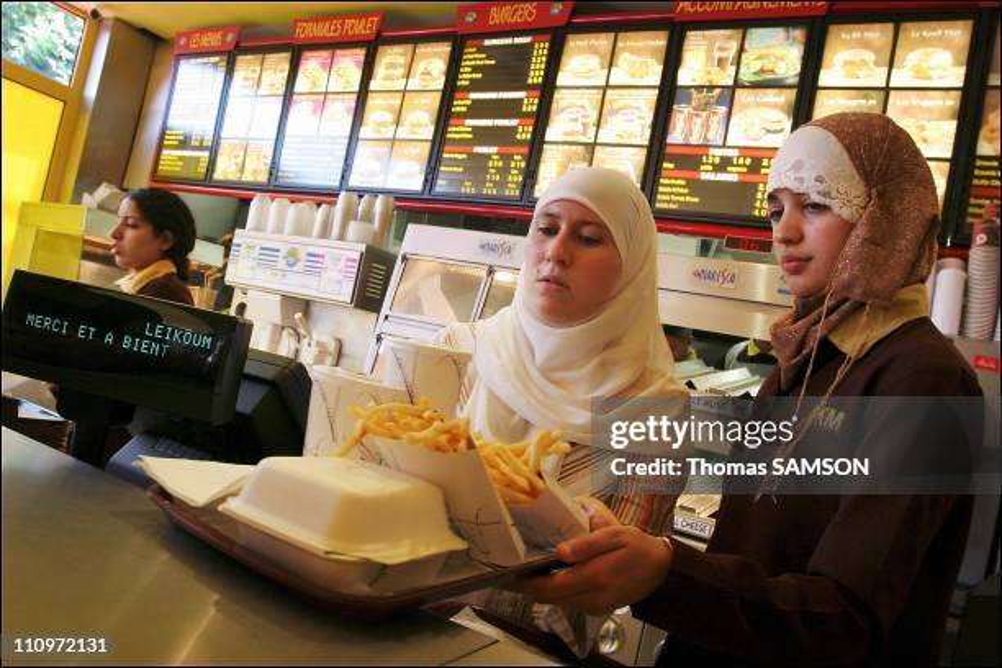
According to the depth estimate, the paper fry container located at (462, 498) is 71 cm from the camera.
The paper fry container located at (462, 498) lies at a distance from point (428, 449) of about 5 cm.
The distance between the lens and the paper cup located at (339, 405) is 88 cm.
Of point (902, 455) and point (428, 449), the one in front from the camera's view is point (428, 449).
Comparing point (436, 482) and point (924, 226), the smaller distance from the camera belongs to point (436, 482).
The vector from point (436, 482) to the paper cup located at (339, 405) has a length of 20 cm.
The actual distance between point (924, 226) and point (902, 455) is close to 39 cm.
